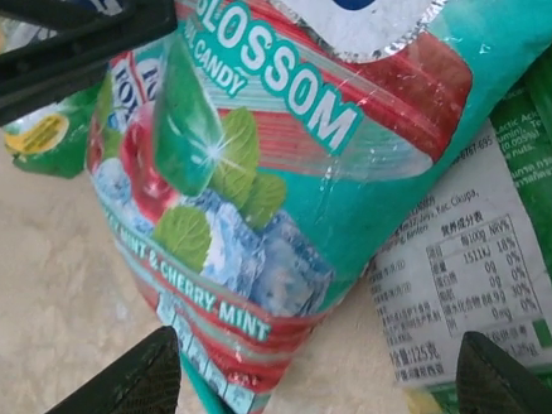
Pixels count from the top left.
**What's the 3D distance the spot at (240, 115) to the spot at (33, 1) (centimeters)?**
6.6 centimetres

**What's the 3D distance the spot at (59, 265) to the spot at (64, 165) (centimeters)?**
4.7 centimetres

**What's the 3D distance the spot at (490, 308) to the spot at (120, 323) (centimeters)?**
15.8 centimetres

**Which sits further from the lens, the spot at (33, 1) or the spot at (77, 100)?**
the spot at (77, 100)

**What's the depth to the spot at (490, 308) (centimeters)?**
9.3 centimetres

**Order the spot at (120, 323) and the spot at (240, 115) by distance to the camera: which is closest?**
the spot at (240, 115)

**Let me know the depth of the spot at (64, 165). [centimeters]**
22.9 centimetres

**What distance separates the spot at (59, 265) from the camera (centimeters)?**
23.8 centimetres

